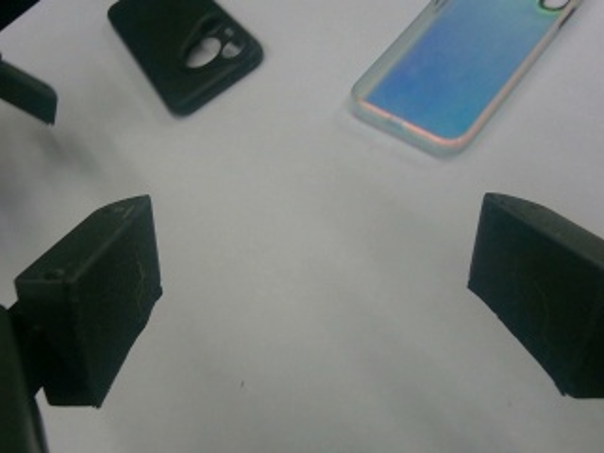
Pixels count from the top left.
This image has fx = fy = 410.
**How far is point (36, 214) from where the picture was taken (centimetres)?**
27.8

**How far does the black phone case at pixel (187, 46) lie from the point of view of this shot (centimetres)?**
29.6

**What's the distance from my viewpoint to point (131, 51) (centimetres)?**
31.8

